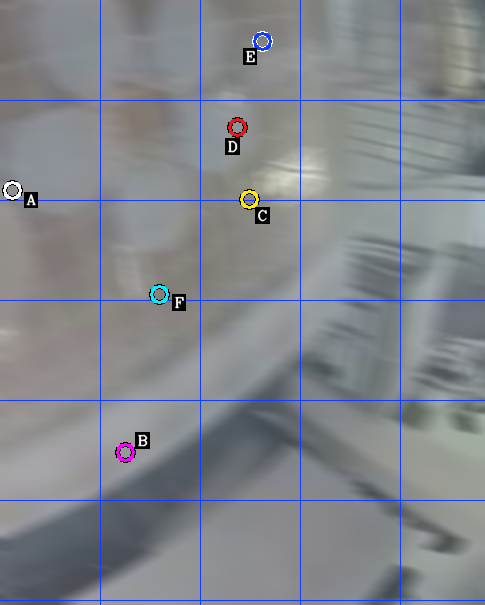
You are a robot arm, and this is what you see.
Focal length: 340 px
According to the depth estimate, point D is 23 centimetres from the camera.
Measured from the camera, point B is 29 centimetres away.
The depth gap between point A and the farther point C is 13 centimetres.
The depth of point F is 24 centimetres.
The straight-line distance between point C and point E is 13 centimetres.
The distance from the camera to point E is 21 centimetres.
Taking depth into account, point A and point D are 16 centimetres apart.
